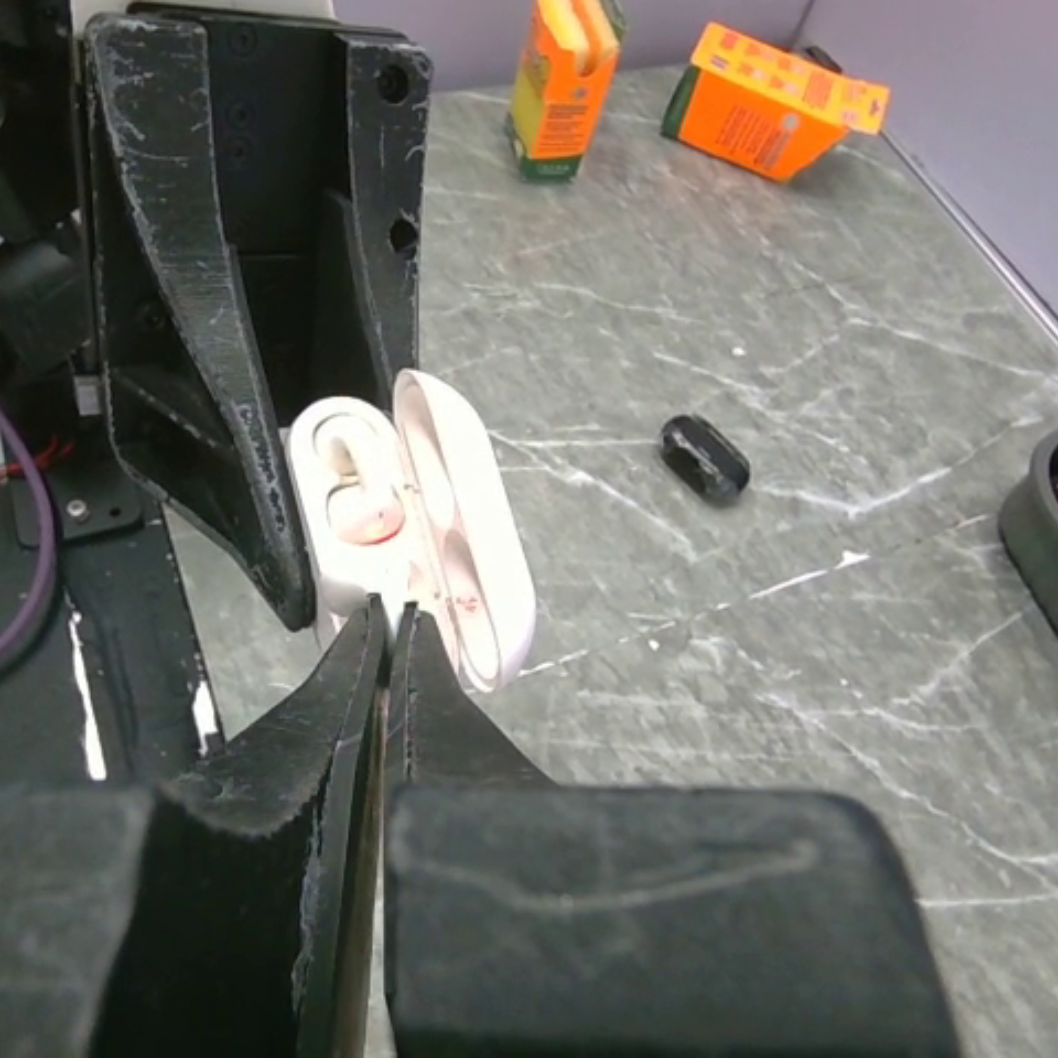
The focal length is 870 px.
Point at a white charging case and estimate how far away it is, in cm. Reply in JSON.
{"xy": [455, 560], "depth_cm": 16.8}
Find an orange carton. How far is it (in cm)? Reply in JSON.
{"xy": [752, 104], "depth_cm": 70.9}
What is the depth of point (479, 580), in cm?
16.2
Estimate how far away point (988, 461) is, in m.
0.632
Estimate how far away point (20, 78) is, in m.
0.274
